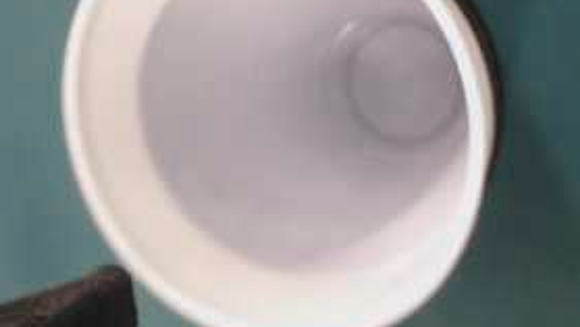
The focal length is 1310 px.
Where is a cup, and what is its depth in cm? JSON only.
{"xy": [281, 107], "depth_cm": 28.1}
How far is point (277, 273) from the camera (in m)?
0.247
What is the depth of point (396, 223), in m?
0.263
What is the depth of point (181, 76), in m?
0.247
